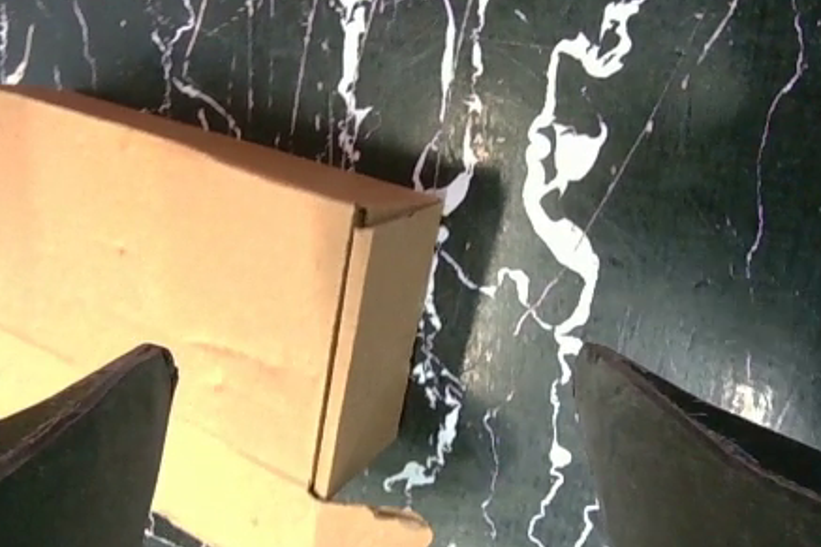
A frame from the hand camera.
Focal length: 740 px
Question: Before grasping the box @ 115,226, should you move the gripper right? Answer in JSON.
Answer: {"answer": false}

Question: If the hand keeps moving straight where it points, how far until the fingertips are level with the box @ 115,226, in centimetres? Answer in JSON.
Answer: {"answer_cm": 9}

